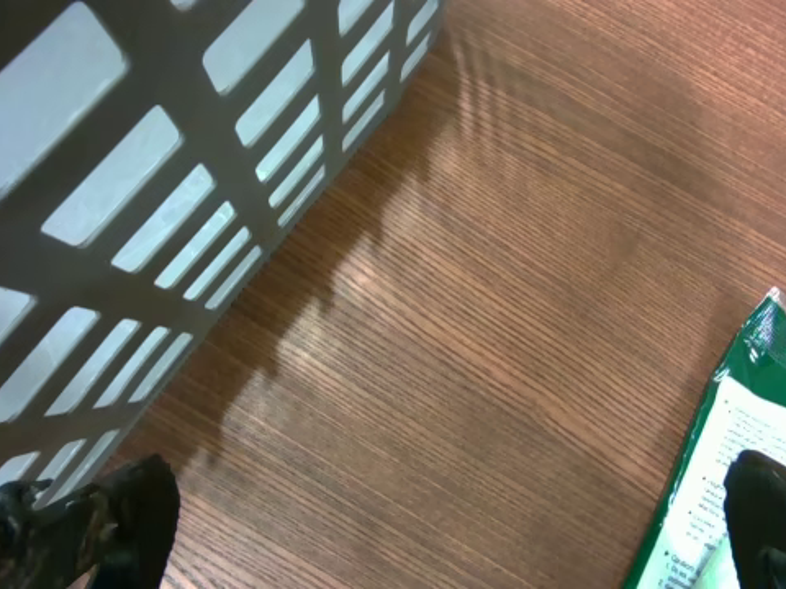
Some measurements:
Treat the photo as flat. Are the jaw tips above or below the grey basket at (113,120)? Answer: below
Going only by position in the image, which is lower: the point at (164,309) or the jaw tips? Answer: the jaw tips
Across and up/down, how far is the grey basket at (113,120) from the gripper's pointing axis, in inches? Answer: 2.1 in to the left; 2.4 in up
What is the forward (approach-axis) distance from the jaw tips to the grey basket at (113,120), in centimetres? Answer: 1.5 cm
